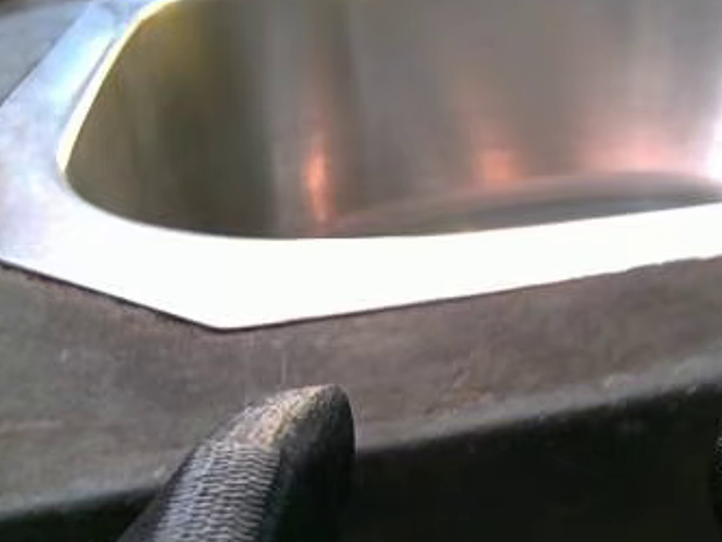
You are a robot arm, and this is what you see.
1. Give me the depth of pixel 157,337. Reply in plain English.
Pixel 157,337 lies at roughly 147 mm from the camera.
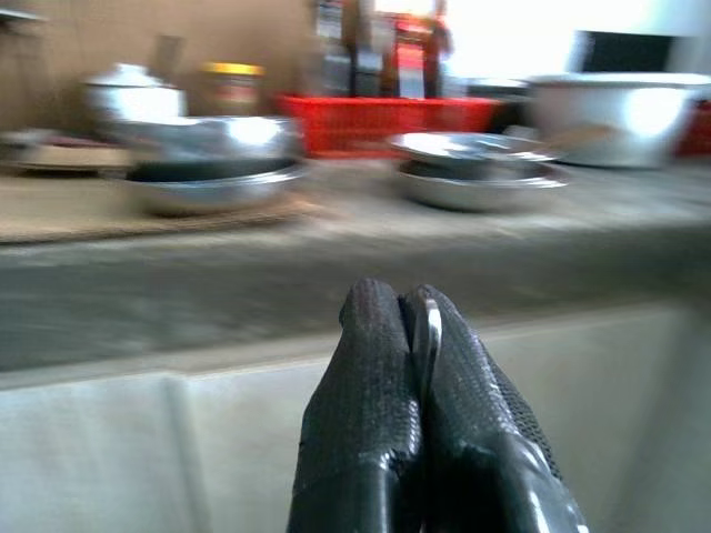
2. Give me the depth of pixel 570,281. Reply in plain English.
Pixel 570,281 lies at roughly 386 mm from the camera.
